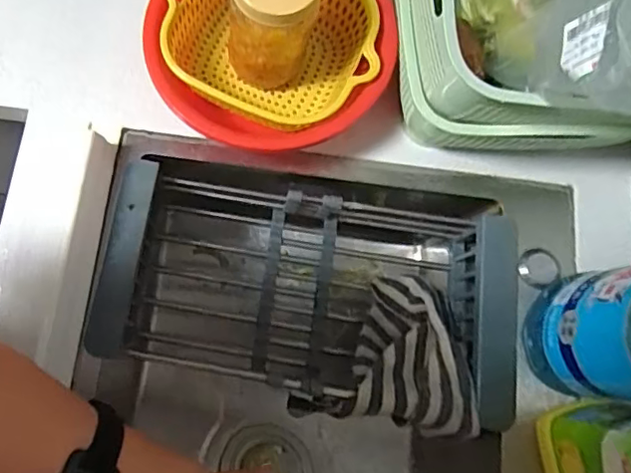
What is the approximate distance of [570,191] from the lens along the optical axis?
59.0 centimetres

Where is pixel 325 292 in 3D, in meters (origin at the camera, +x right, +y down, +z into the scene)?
(0.006, 0.057, 0.615)

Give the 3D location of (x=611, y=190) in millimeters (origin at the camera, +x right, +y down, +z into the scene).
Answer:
(277, -49, 601)

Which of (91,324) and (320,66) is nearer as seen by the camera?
(91,324)

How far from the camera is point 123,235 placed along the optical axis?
52.0 cm

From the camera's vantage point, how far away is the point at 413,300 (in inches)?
24.02

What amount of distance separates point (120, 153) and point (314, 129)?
19.4 cm

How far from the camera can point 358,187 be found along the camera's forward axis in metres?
0.573

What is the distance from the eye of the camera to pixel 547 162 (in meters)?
0.594

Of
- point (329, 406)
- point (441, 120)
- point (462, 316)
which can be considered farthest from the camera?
point (462, 316)

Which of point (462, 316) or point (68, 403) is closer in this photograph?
point (68, 403)

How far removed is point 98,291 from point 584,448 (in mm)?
407

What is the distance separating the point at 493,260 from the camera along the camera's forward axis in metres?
0.585

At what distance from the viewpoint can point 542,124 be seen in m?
0.464

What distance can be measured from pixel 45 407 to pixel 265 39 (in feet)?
1.064

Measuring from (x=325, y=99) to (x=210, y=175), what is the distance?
0.460 feet

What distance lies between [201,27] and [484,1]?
0.874 feet

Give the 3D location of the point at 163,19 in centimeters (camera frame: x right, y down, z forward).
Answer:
(-13.9, -20.0, 47.8)

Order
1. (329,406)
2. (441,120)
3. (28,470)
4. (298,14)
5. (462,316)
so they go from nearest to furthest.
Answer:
(28,470), (298,14), (441,120), (329,406), (462,316)

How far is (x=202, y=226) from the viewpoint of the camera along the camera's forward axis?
2.340 feet

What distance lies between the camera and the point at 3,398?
0.982 feet

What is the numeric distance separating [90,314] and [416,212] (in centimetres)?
33.5

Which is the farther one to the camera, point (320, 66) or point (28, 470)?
point (320, 66)
